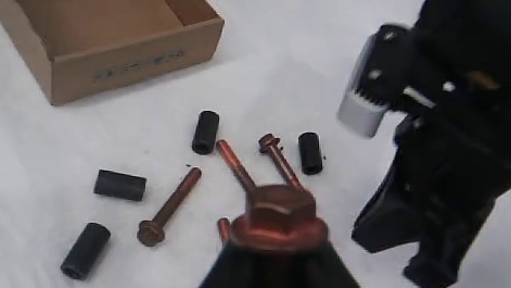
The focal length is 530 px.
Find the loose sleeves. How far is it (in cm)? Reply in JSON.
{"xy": [120, 186], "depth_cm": 37.4}
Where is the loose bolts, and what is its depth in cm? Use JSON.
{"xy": [170, 207], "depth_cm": 38.3}
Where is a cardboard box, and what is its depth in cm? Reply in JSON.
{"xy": [104, 65], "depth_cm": 40.2}
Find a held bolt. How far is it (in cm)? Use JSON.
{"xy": [276, 218], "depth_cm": 10.2}
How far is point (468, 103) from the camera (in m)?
0.25
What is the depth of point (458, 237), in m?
0.28
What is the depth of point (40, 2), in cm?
46.0
